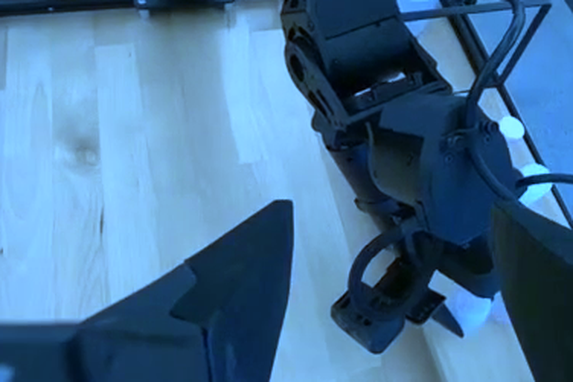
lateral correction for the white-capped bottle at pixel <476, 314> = right
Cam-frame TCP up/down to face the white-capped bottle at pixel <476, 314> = down
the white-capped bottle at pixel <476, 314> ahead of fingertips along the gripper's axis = 0.212m
